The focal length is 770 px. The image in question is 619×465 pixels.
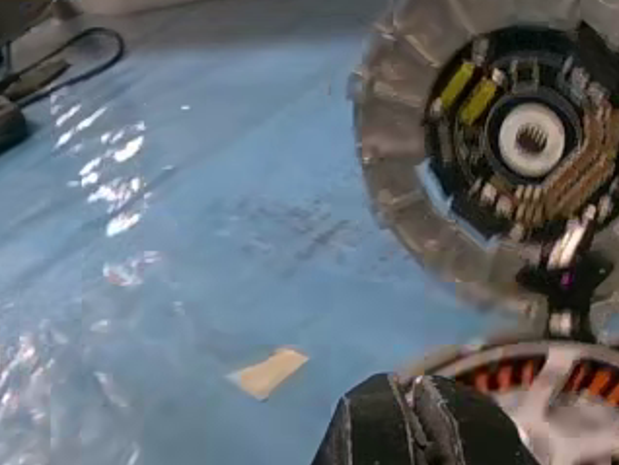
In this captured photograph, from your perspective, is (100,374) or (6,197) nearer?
(100,374)

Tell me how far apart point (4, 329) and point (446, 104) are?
304mm

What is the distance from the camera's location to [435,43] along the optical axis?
183mm

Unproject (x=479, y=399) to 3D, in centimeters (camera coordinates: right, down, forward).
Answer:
(1.9, 1.9, 8.6)

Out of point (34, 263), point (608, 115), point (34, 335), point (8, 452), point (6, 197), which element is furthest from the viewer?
point (6, 197)

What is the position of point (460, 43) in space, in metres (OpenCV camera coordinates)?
(0.034, -0.042, 0.180)

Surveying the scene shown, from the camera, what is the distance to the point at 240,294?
1.119ft

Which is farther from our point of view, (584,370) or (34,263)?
(34,263)

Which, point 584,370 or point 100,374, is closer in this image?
point 584,370

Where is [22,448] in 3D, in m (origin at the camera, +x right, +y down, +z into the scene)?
(-0.115, 0.086, 0.302)

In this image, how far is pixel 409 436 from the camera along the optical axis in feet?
0.260

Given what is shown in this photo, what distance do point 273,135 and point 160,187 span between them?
78mm

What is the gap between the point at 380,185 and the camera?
0.205 meters

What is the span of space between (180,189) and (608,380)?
0.344 m

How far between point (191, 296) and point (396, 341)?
0.408 ft

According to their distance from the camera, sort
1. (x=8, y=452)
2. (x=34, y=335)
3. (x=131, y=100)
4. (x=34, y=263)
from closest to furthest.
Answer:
1. (x=8, y=452)
2. (x=34, y=335)
3. (x=34, y=263)
4. (x=131, y=100)

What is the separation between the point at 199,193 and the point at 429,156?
0.277 m

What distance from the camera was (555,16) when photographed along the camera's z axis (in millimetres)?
166

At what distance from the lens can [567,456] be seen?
161 millimetres

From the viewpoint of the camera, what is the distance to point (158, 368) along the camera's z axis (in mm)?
315

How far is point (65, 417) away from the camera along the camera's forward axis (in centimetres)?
30.9

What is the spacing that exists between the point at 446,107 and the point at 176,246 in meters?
0.247

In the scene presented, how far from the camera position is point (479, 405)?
0.084 meters
